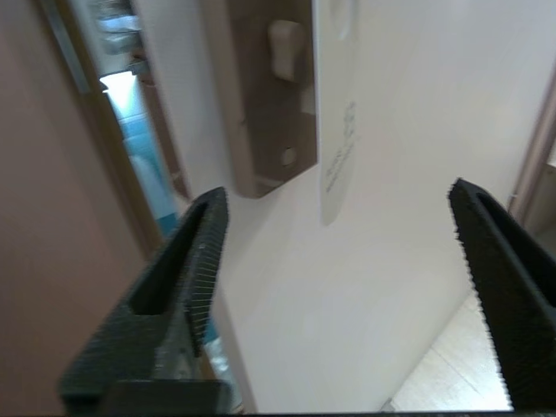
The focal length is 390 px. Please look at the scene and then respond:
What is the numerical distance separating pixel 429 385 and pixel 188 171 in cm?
96.7

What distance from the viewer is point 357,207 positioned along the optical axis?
44.8 centimetres

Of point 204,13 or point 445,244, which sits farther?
point 445,244

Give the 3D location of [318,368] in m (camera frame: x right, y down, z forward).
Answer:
(0.059, 0.237, 0.558)

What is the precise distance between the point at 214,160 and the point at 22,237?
34.2 centimetres

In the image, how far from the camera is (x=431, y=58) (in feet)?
1.400

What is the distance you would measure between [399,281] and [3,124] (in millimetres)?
595

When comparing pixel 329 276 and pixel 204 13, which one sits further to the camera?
pixel 329 276

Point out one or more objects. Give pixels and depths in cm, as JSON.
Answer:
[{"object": "sign", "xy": [334, 124], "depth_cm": 23.6}, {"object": "brown lock plate", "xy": [267, 95], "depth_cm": 25.9}]

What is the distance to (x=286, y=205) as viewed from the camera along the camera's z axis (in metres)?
0.360

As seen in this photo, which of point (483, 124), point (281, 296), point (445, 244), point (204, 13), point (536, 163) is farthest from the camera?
point (536, 163)

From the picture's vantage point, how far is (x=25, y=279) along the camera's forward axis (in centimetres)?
51.2

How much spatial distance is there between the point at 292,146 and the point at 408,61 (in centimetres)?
19.9

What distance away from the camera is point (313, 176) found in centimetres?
36.0

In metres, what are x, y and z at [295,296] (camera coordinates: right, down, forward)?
(0.020, 0.101, 0.436)

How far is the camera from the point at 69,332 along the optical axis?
0.580 meters

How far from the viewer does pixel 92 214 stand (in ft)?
1.692

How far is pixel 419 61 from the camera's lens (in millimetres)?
414
